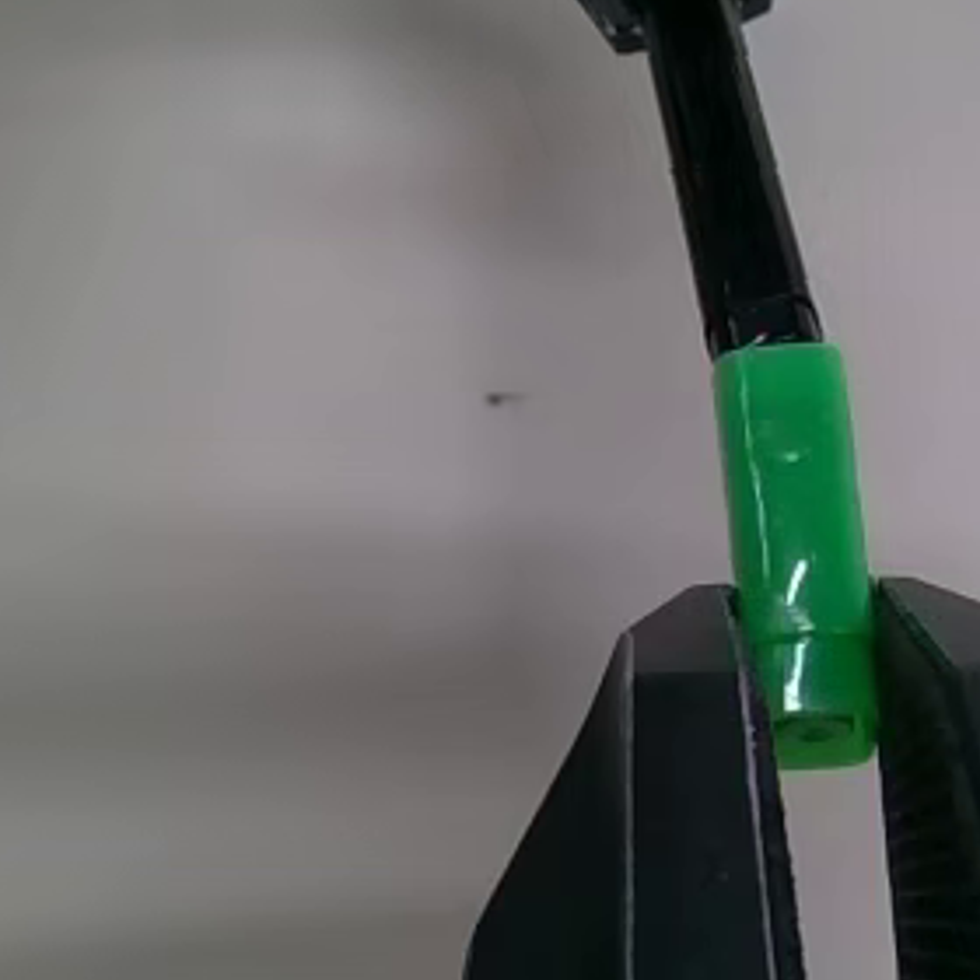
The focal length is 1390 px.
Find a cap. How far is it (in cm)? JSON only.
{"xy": [789, 551], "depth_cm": 10.2}
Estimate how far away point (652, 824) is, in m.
0.069
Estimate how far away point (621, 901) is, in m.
0.066
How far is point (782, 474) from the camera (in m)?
0.104
